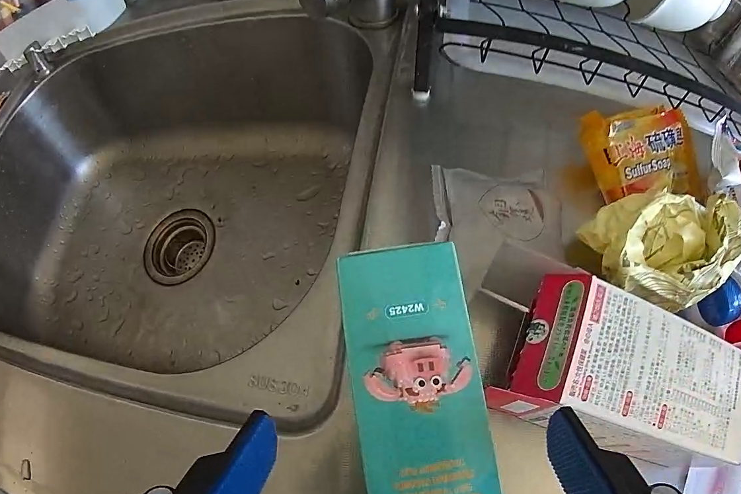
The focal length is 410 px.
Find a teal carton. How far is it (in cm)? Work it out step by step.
Location: (425, 411)
Edges: (361, 460), (492, 435)
Span in the image = √((492 − 361)² + (460 − 435)²) = 133 px
True span ≈ 3.9 cm
Depth = focal length × true span / span in the image = 410 × 3.9 / 133 = 12.0 cm
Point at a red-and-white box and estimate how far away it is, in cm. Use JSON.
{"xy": [633, 368], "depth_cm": 14.9}
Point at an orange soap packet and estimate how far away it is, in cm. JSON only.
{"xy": [640, 153], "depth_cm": 22.1}
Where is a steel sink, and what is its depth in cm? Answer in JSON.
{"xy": [151, 212], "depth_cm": 47.8}
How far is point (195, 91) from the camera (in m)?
0.42
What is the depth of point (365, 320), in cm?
12.8
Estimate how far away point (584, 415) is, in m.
0.15
